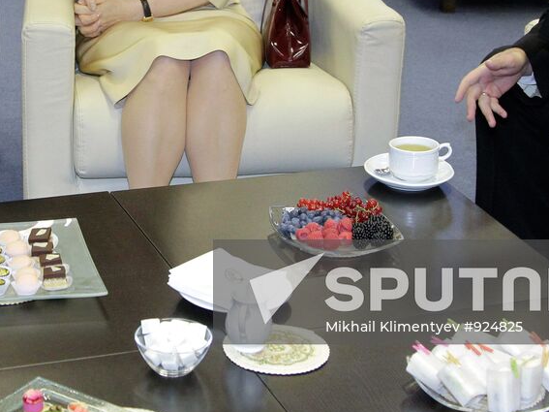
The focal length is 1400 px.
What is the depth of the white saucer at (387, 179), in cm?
264.1
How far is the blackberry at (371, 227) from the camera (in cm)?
240.4
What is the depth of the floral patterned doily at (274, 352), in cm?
203.1
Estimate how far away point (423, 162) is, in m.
2.611
